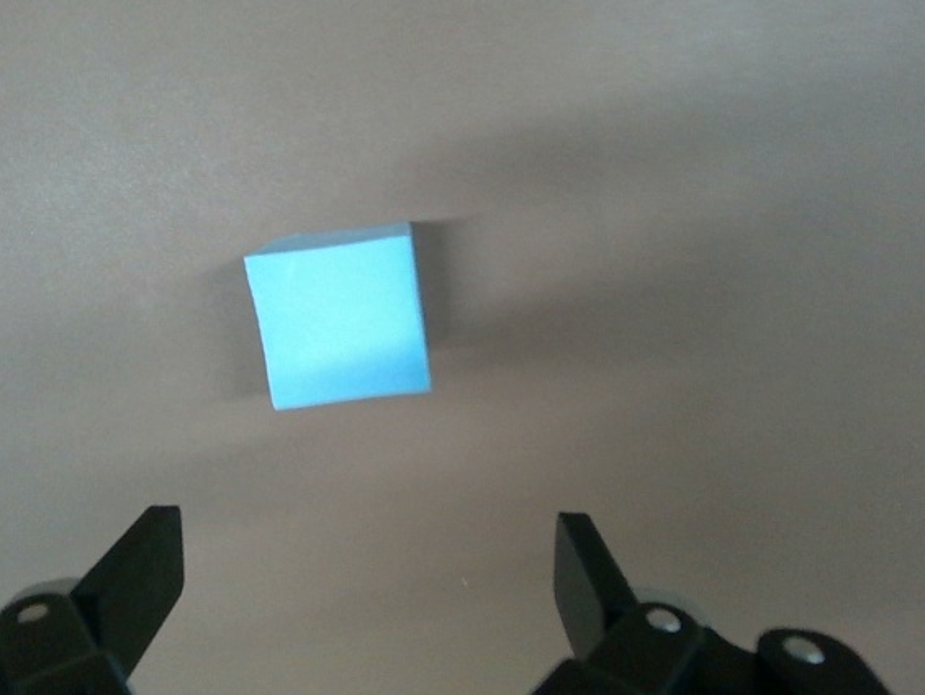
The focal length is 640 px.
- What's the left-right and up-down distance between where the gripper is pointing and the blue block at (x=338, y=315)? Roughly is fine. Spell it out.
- Left by sixteen millimetres, up by fifty-three millimetres.
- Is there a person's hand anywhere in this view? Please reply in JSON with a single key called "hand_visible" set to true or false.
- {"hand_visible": false}
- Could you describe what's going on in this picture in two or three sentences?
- A light blue, cube-like block sits on a plain greyish-brown surface, with soft shadows falling around it. Two black gripper fingers reach in from the bottom left and bottom right corners, spread apart. The block lies beyond their tips, and nothing is held between them.
